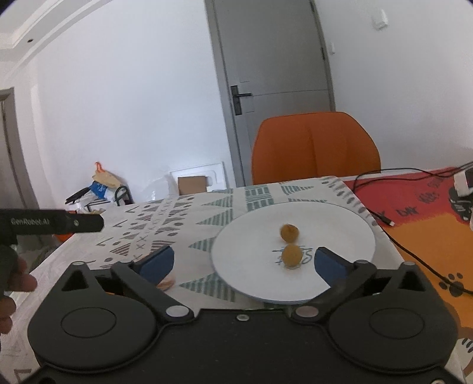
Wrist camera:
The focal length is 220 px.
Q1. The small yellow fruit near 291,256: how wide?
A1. The small yellow fruit near 291,256 is approximately 2.6cm in width.

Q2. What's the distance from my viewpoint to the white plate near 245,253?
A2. In this image, the depth of the white plate near 245,253 is roughly 28.9cm.

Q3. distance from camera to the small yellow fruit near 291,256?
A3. Seen from the camera, the small yellow fruit near 291,256 lies at a depth of 25.5cm.

